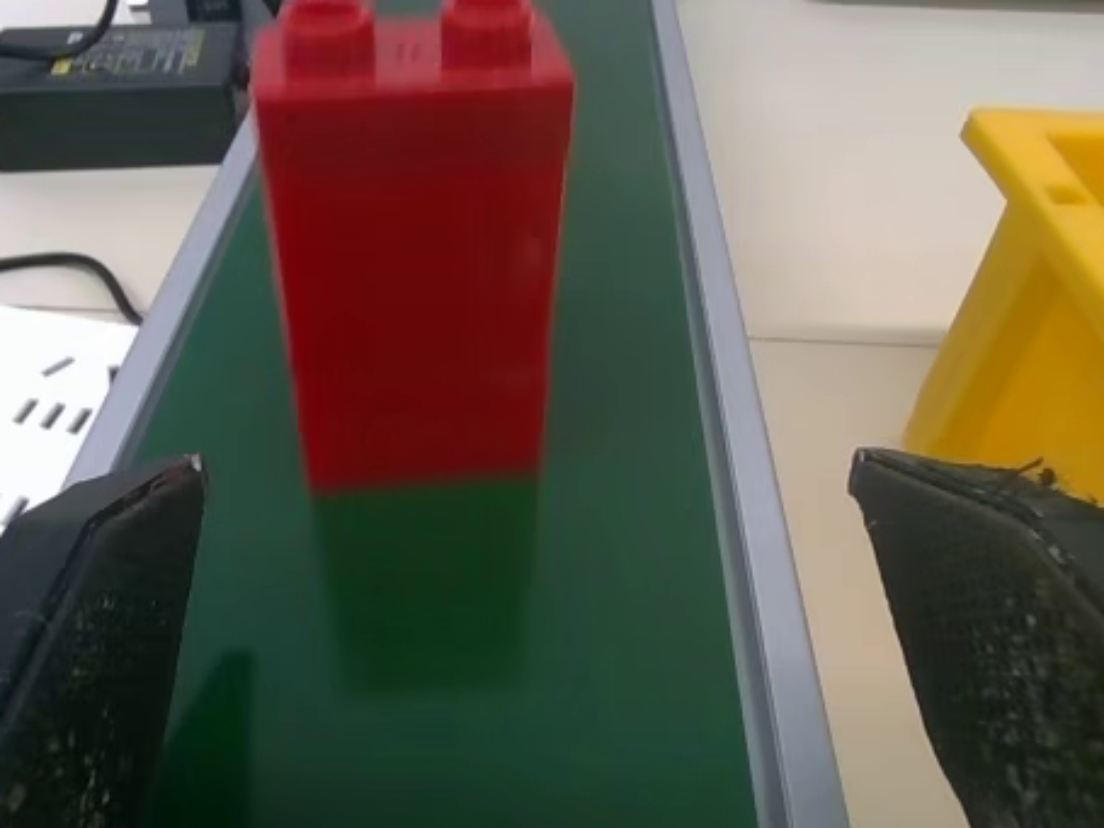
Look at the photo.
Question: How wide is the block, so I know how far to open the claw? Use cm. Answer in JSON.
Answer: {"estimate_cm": 3.0}

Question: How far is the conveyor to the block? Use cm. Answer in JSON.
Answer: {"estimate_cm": 4.3}

